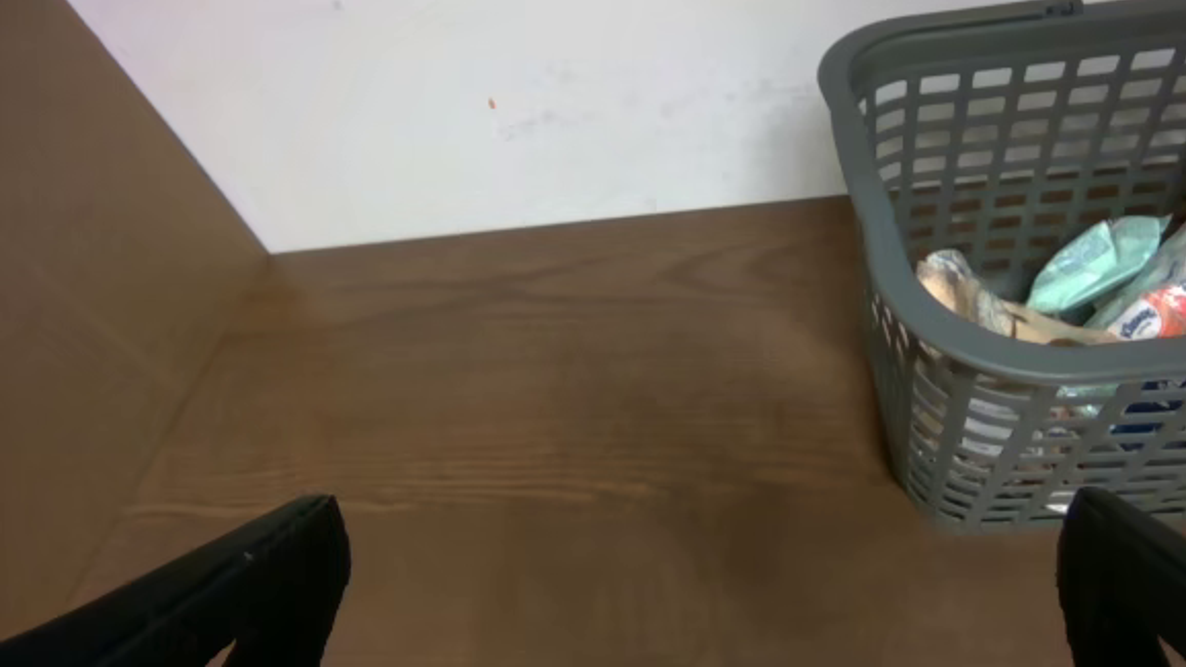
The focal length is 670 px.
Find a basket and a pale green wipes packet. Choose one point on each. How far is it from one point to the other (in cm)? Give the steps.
Basket: at (1022, 111), depth ≈ 48.1 cm
Pale green wipes packet: at (1100, 259), depth ≈ 51.4 cm
Gap in the image plane ≈ 13.2 cm
Depth gap = 51.4 - 48.1 = 3.3 cm
Total distance = √(gap in the image plane² + depth gap²) = √(13.2² + 3.3²) = 13.6 cm
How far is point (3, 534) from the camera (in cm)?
51.5
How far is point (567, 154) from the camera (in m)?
0.717
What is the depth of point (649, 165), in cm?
72.8
